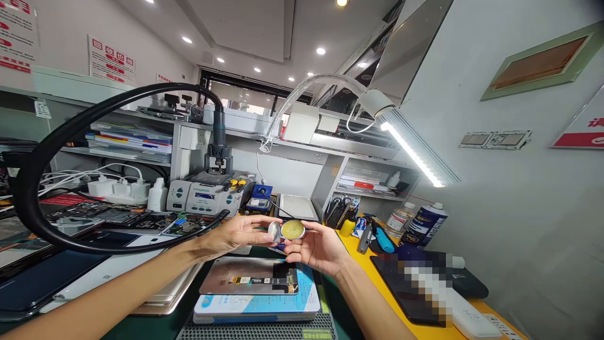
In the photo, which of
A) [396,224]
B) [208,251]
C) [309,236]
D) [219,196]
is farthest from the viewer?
[396,224]

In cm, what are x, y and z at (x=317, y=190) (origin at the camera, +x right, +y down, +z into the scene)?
(8.1, 12.7, 69.4)

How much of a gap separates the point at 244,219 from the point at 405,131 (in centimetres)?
32.7

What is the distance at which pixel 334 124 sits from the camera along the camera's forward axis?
0.478 meters

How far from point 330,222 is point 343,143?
0.364 meters

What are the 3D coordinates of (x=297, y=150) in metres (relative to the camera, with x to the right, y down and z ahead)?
(-0.010, -0.112, 0.659)

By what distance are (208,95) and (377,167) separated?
0.653 meters

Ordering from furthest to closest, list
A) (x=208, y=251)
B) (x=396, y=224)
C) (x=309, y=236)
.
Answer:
(x=396, y=224), (x=309, y=236), (x=208, y=251)

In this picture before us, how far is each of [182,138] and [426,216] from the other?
79.5cm

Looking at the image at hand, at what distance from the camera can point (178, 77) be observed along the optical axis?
9.436 feet

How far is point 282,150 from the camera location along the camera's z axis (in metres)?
0.653

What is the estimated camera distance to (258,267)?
28.9 cm

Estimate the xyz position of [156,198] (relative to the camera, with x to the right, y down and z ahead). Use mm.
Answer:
(-407, 106, 428)

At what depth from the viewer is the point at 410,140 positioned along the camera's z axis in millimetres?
209

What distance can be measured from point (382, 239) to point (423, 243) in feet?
0.379

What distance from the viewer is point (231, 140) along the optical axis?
0.646m

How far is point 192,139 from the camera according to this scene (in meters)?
0.452

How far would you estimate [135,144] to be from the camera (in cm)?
43.9

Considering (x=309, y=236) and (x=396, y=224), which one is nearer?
(x=309, y=236)

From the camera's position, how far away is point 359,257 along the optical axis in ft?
1.380

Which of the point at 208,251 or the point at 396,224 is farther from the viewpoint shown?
the point at 396,224

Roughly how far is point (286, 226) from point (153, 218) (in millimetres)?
365

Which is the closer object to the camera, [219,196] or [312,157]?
[219,196]
